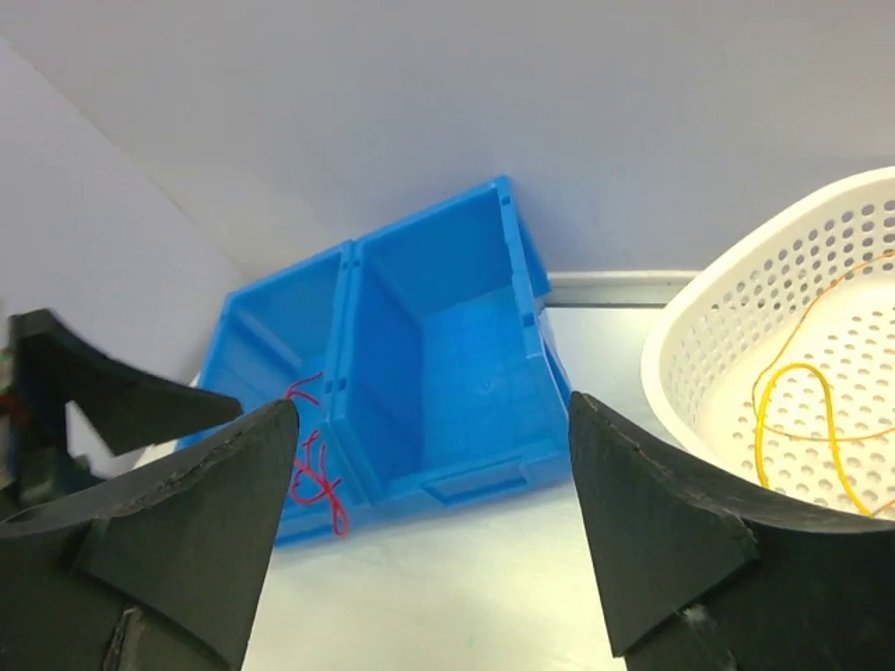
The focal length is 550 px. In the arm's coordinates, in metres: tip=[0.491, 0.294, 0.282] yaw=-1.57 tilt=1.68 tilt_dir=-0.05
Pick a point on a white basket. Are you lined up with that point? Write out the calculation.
White basket: at (725, 327)
Going straight down, the gripper lands at: (636, 667)
Offset right in the image ~ 0.111 m
Offset up in the image ~ 0.162 m
Image right, in the arm's axes = (cos(yaw), sin(yaw)) = (cos(-1.57), sin(-1.57)) = (0.001, -1.000)
Image up, in the arm's axes = (-sin(yaw), cos(yaw)) = (1.000, 0.001)
Move = offset right * image right + offset up * image up = 0.111 * (0.001, -1.000) + 0.162 * (1.000, 0.001) = (0.162, -0.111) m
Target = tip + move = (0.491, 0.294) + (0.162, -0.111) = (0.653, 0.183) m
Length of the move = sqrt(0.162**2 + (-0.111)**2) = 0.196 m
Lined up (within 0.02 m)? 0.196 >= 0.02, so no
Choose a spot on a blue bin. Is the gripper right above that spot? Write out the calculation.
Blue bin: at (442, 392)
Going straight down, the gripper lands at: (636, 667)
Offset right in the image ~ -0.112 m
Offset up in the image ~ 0.231 m
Image right, in the arm's axes = (cos(yaw), sin(yaw)) = (cos(-1.57), sin(-1.57)) = (0.001, -1.000)
Image up, in the arm's axes = (-sin(yaw), cos(yaw)) = (1.000, 0.001)
Move = offset right * image right + offset up * image up = -0.112 * (0.001, -1.000) + 0.231 * (1.000, 0.001) = (0.231, 0.112) m
Target = tip + move = (0.491, 0.294) + (0.231, 0.112) = (0.722, 0.406) m
Length of the move = sqrt(0.231**2 + 0.112**2) = 0.257 m
Lined up (within 0.02 m)? 0.257 >= 0.02, so no
